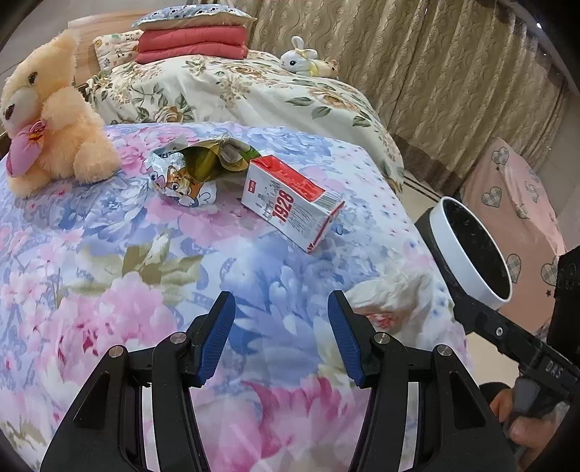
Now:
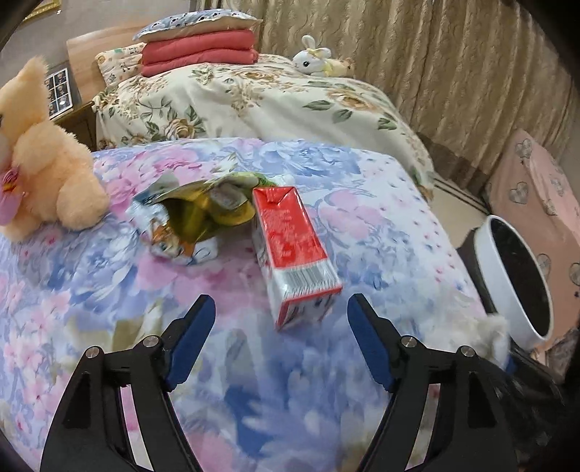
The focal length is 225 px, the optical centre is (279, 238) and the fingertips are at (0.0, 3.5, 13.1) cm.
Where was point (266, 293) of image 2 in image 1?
[253, 228]
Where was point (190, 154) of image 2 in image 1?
[188, 131]
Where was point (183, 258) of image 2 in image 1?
[188, 199]
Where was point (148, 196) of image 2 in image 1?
[163, 153]
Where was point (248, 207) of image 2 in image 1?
[243, 162]
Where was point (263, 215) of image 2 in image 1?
[257, 167]
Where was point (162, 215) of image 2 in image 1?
[178, 163]
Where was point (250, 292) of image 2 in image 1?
[240, 227]
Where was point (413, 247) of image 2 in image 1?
[371, 211]
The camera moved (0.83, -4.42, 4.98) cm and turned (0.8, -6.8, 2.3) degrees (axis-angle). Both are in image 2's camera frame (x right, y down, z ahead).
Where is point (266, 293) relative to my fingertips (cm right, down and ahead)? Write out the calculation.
In image 1: (253, 228)
Lens distortion: small
With the camera's turn undone = (253, 228) rotated by (-0.8, 6.8, -2.3) degrees = (280, 232)
Shift in y = 232 - 293 = -61 px
Pixels from centre = 232 - 238 = -6 px
Depth = (focal length × move down - pixels from centre × move ahead) / shift = (225 × (-4.42) - (-6) × 4.98) / (-61) = (-994.5 - (-29.88)) / (-61) = -964.62 / (-61) = 15.8 cm
Right of the camera = (x - centre x) × depth / focal length = (266 - 279) × 15.8 / 225 = -0.9 cm
Down from the camera = (y - centre y) × depth / focal length = (293 - 238) × 15.8 / 225 = 3.9 cm
Offset = (right, down, depth) - fingertips = (-0.9, 3.9, 15.8) - (0.0, 3.5, 13.1) = (-0.9, 0.4, 2.7) cm
Is that point where the fingertips would close? no
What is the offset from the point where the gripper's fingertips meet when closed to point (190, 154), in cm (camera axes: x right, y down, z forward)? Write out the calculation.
In image 1: (188, 131)
Lens distortion: too large to triangulate
Estimated depth ≈ 26.5 cm
Right of the camera ≈ -11.8 cm
Down from the camera ≈ -11.1 cm
Offset = (right, down, depth) - fingertips = (-11.8, -11.1, 26.5) - (0.0, 3.5, 13.1) = (-11.8, -14.6, 13.4) cm
Is that point where the fingertips would close? no
